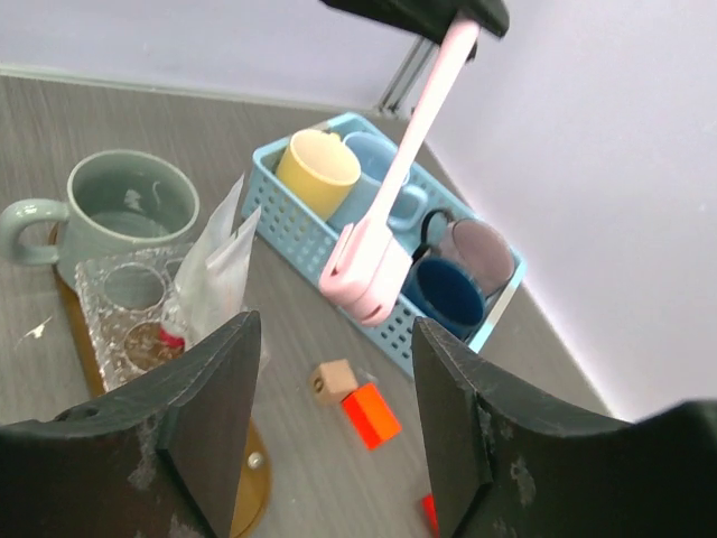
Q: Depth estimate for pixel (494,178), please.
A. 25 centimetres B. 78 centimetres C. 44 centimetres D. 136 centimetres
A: B
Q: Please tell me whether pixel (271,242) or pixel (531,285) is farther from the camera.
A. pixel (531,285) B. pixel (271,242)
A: A
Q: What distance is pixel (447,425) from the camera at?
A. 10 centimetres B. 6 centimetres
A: A
